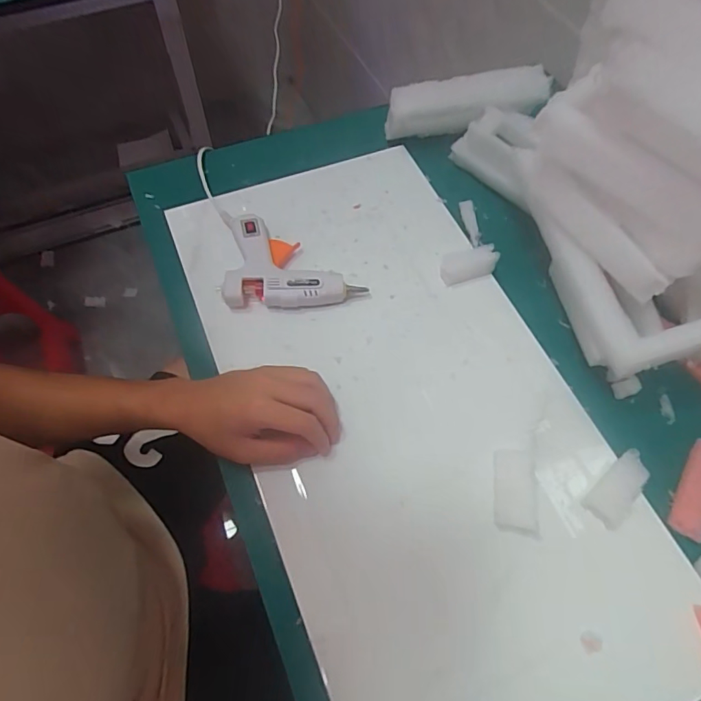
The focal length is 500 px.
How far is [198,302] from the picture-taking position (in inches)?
19.48

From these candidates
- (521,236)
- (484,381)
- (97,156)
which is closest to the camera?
(484,381)

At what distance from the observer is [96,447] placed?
1.908ft

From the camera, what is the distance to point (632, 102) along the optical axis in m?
0.356

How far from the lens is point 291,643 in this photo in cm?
37.3

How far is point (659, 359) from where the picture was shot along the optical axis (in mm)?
415

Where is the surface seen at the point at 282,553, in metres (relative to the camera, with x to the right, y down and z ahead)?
(-0.055, 0.164, 0.400)

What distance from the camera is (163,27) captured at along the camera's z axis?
95.0cm

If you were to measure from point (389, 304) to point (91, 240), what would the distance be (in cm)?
128.0

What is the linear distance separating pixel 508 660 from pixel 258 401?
269 millimetres

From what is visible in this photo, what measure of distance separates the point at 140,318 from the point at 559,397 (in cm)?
122.9

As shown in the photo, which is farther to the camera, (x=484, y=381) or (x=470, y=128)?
(x=470, y=128)

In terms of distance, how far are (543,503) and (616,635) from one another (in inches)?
4.04

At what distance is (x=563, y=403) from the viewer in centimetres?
46.2

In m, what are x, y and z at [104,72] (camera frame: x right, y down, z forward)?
(-0.716, -0.811, 1.446)

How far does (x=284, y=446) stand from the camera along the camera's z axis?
0.409 m

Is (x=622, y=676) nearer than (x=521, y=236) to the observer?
Yes

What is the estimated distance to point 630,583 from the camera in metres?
0.385

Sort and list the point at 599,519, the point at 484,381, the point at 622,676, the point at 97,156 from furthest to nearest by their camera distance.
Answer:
the point at 97,156 → the point at 484,381 → the point at 599,519 → the point at 622,676

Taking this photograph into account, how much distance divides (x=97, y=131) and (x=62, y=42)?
283 millimetres

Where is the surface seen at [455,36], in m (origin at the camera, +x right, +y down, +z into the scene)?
(0.215, -0.640, 1.011)

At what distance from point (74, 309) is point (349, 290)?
116.8 centimetres

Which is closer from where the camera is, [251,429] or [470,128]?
[251,429]
